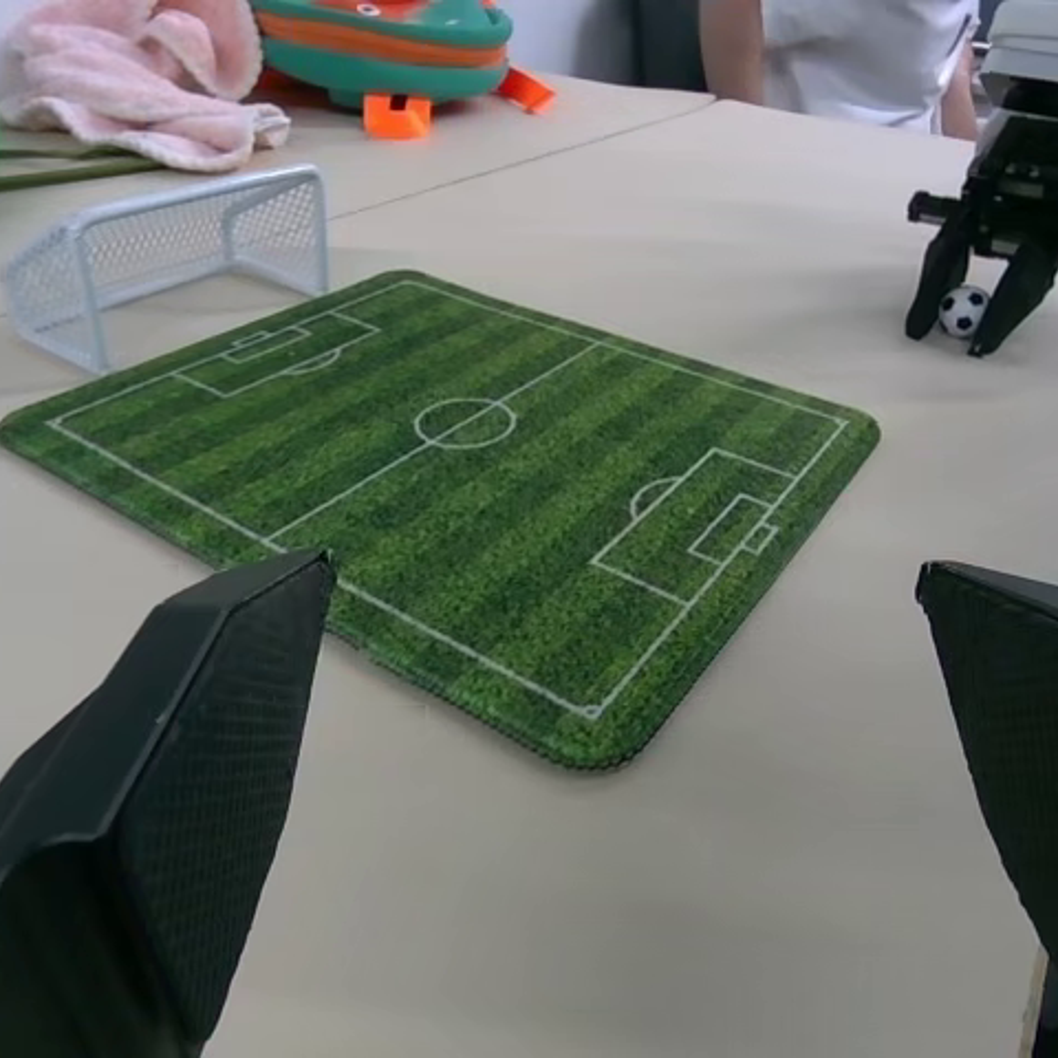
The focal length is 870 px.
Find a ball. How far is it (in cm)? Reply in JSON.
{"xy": [968, 307], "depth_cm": 38.8}
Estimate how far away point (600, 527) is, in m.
0.26
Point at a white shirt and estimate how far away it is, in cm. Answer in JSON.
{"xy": [851, 34], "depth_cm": 109.7}
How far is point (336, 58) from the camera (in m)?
0.66
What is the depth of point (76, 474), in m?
0.26
